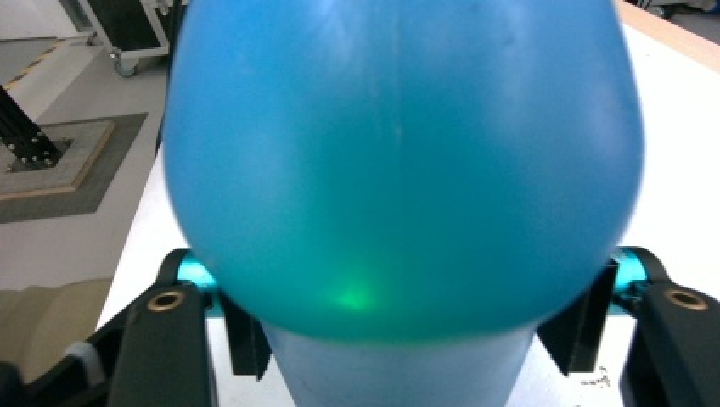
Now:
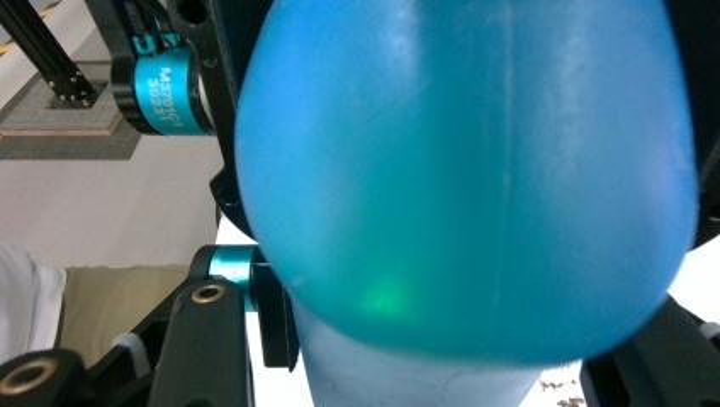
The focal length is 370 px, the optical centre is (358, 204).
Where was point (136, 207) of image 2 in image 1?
[101, 259]
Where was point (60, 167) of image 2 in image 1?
[20, 228]
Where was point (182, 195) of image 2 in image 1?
hidden
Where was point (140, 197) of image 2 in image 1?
[105, 248]
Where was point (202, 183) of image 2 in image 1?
hidden
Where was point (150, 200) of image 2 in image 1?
[116, 250]
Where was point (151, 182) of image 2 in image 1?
[118, 231]
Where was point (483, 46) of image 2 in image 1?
out of view
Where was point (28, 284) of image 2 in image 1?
out of view
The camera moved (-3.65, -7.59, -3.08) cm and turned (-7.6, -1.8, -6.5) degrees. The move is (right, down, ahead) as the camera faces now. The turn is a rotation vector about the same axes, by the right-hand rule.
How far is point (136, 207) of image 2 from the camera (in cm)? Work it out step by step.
In image 1: (101, 259)
Lens distortion: small
Without the rotation = (101, 259) rotated by (7.6, 1.8, 6.5) degrees = (118, 181)
Parallax in y = 181 - 207 = -26 px
Pixels from centre = 181 - 204 = -23 px
Depth = (focal length * move down - pixels from centre * move ahead) / parallax = (370 * (-7.59) - (-23) * (-3.08)) / (-26) = (-2808.3 - 70.84) / (-26) = -2879.14 / (-26) = 110.7 cm
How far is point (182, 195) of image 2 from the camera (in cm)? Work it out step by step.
In image 1: hidden, so can't triangulate
Estimated depth ~ 113.5 cm
